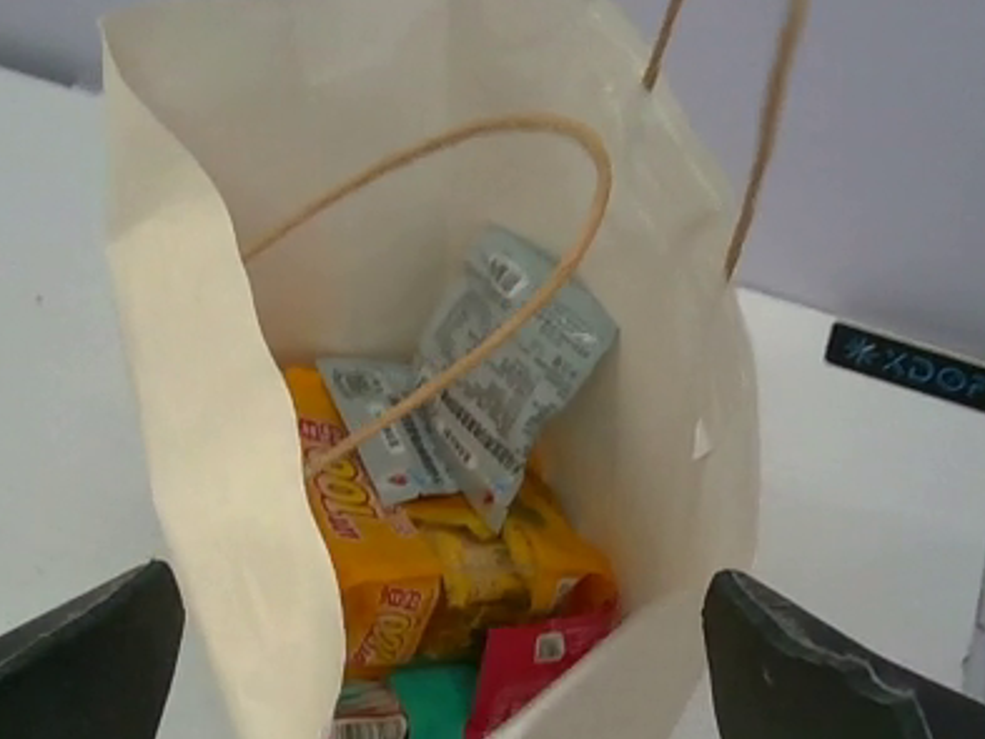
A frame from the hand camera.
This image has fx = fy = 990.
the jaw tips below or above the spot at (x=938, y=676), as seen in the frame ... Above.
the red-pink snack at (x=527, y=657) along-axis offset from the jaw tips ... 13 centimetres.
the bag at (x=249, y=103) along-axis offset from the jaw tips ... 22 centimetres.
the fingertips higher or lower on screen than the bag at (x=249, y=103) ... Lower.
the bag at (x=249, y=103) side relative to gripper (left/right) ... Left.
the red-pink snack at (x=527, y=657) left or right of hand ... Right.
